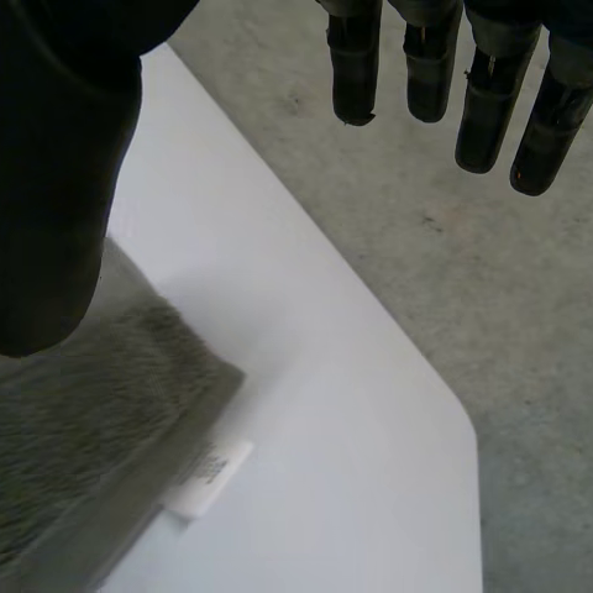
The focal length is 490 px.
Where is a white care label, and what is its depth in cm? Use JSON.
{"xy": [211, 468], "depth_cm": 25.0}
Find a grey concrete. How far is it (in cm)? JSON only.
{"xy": [572, 309], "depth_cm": 55.1}
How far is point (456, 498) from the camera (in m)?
0.450
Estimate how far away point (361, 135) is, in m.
0.551
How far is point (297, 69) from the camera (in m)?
0.547
